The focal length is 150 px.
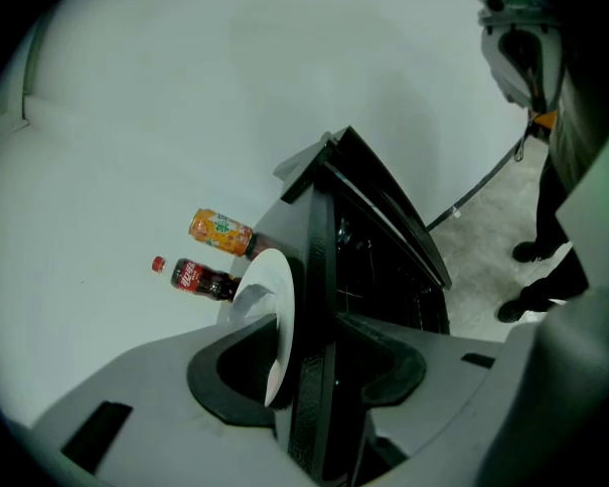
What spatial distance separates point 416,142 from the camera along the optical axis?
0.473 meters

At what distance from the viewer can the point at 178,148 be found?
37.3 centimetres

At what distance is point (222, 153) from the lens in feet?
1.406

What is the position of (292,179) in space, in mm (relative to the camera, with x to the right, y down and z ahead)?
(-14, -77, 174)

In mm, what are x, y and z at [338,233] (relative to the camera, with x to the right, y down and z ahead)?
(54, -15, 237)

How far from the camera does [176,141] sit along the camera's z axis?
356 mm

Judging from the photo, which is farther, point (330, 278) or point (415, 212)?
point (415, 212)

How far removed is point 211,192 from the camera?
0.484 m

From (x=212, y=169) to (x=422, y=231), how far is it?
656 millimetres

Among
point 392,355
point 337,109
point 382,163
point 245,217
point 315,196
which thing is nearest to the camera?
point 392,355

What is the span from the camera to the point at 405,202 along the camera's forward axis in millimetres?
240

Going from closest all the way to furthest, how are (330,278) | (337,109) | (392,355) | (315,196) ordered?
(392,355), (330,278), (315,196), (337,109)

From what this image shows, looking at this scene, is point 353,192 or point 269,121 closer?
point 353,192

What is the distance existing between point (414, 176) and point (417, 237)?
0.501 meters

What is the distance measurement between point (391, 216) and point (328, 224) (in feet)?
0.530

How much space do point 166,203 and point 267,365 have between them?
0.547 metres

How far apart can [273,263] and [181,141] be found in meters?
0.573

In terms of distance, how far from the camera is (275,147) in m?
0.448

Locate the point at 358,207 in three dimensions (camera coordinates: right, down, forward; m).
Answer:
(0.081, -0.054, 0.217)

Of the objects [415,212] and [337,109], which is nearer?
[415,212]

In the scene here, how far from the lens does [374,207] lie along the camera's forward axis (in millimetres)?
246

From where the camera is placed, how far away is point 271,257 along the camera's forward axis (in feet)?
0.410

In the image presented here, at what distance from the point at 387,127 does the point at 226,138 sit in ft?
1.825
